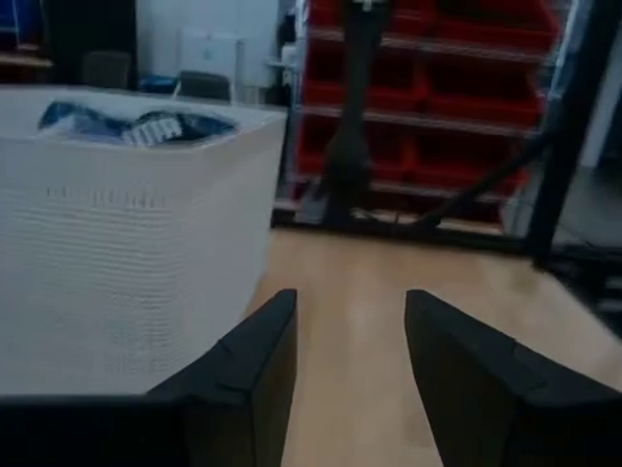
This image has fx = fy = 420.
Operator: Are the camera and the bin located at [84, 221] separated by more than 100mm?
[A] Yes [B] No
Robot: A
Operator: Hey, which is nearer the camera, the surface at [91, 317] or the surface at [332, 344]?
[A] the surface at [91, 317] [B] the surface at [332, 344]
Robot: A
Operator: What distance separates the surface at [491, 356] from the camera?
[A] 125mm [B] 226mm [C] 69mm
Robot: C
